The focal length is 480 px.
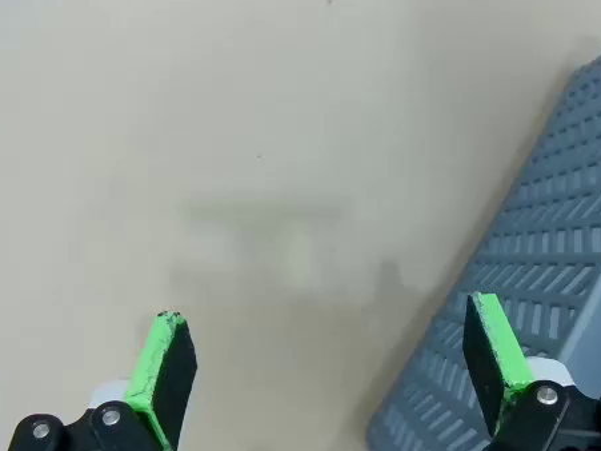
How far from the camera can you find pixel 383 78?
253mm

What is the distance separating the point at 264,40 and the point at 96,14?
99 mm

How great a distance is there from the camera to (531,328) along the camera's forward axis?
157 millimetres

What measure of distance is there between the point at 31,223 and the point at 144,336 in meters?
0.09

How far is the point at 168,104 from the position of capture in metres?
0.24

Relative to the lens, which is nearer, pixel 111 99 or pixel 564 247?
pixel 564 247

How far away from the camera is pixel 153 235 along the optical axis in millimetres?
239

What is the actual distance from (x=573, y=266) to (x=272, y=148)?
6.10 inches

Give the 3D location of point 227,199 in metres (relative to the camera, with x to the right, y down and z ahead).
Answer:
(-0.037, -0.013, 0.243)

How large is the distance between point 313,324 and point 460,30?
0.617 ft

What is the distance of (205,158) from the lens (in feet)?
0.80

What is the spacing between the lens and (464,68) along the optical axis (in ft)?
0.85

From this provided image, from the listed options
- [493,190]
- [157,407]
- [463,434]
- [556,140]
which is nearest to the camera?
[157,407]

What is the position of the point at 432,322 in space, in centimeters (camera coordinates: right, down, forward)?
(6.9, 5.2, 24.8)

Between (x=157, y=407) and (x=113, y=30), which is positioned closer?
(x=157, y=407)

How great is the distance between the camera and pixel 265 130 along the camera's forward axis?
24.6 cm

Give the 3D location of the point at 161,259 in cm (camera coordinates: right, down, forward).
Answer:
(-7.0, 1.7, 23.9)

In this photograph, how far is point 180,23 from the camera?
0.24m

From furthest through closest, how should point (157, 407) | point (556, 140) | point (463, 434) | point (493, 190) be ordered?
point (493, 190) → point (556, 140) → point (463, 434) → point (157, 407)

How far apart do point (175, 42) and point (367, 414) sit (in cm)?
22.5

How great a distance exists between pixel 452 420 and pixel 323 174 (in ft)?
0.45

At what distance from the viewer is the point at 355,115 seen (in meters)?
0.25
